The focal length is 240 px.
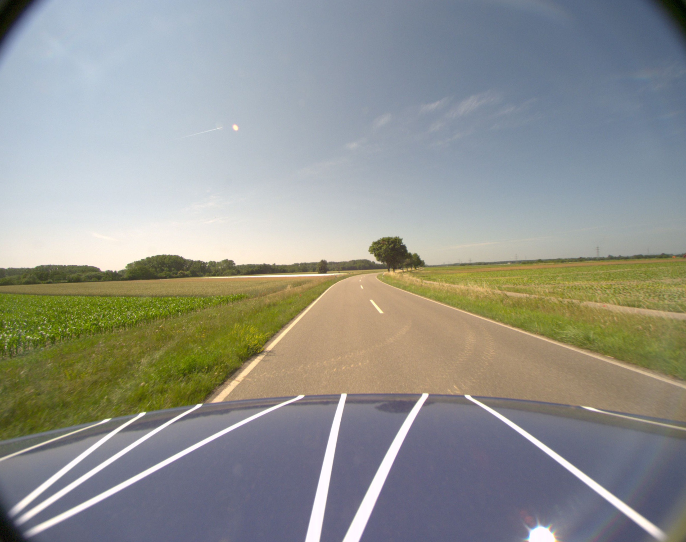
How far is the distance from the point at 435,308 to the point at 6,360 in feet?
45.0

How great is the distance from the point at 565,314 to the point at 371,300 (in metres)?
8.04

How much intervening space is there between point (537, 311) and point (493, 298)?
2.18 m

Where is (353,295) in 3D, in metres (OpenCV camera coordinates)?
(0.61, 1.46, 15.96)

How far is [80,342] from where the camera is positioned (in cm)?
835

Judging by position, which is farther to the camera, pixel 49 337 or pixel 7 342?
pixel 49 337

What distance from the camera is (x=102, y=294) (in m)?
34.8

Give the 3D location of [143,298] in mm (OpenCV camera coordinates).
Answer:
(-21996, 2709, 26336)

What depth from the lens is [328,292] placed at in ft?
60.1

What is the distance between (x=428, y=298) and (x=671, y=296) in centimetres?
1704

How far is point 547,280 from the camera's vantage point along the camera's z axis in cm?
3344

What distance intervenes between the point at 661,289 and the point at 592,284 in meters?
6.14

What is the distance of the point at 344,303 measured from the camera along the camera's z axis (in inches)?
482

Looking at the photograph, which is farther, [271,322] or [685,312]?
[685,312]

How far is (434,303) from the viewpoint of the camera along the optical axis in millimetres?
11657

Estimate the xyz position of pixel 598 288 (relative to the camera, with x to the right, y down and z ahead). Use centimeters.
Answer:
(2338, 138, 2217)

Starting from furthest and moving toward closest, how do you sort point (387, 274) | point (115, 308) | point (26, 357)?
point (387, 274) → point (115, 308) → point (26, 357)

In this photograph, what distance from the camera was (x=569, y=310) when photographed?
811cm

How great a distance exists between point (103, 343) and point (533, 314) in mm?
13983

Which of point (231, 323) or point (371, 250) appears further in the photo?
point (371, 250)

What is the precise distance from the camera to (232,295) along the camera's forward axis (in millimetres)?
21453

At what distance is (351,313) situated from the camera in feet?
30.8

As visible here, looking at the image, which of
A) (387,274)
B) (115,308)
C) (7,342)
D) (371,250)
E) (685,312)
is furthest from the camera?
(371,250)
